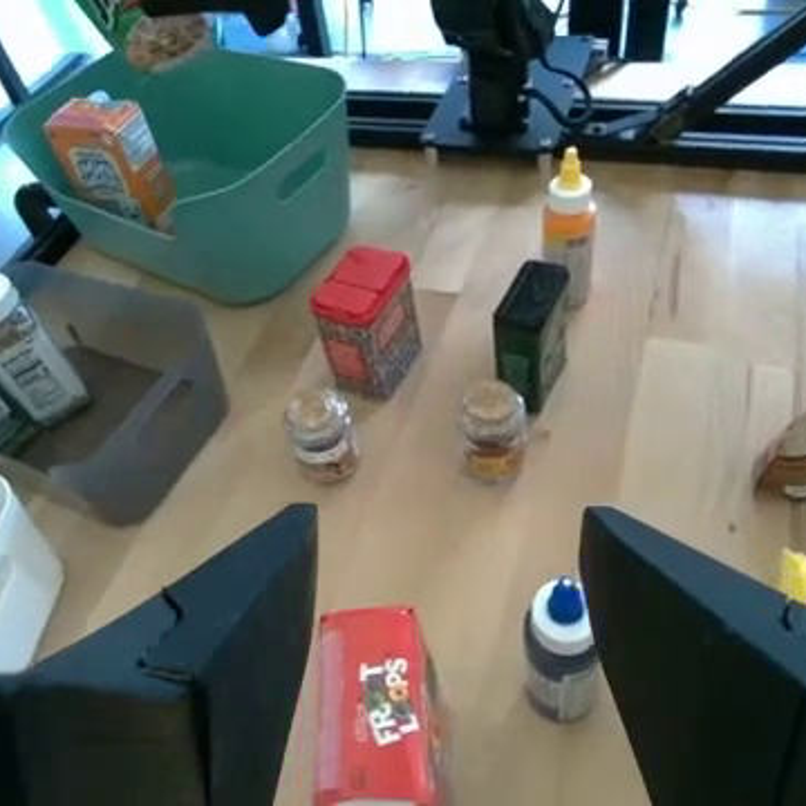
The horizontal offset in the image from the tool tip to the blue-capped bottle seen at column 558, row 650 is 6.1 centimetres to the right.
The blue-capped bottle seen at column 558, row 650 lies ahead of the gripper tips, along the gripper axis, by 14.5 centimetres.
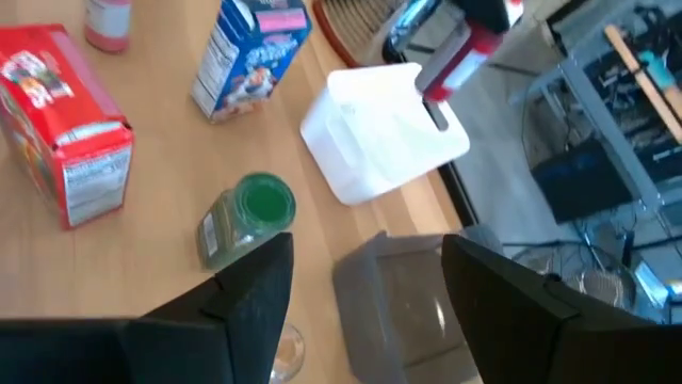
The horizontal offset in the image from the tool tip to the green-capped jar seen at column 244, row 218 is 7.1 centimetres to the left.
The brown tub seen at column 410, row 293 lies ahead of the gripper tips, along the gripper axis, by 24.3 centimetres.
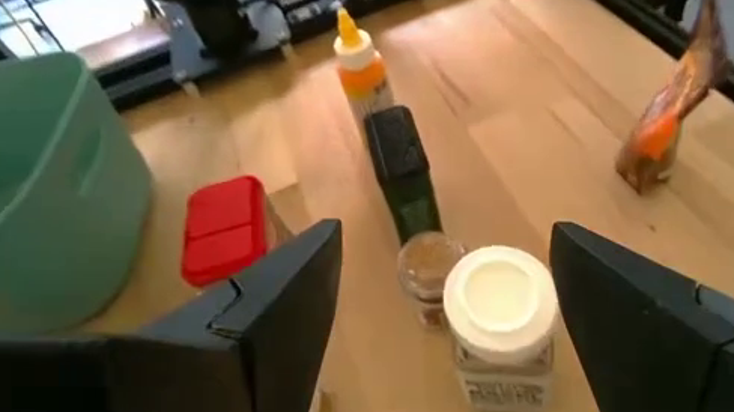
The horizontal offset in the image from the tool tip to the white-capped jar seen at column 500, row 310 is 2.8 centimetres to the right.
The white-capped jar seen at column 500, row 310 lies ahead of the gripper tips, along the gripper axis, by 5.9 centimetres.
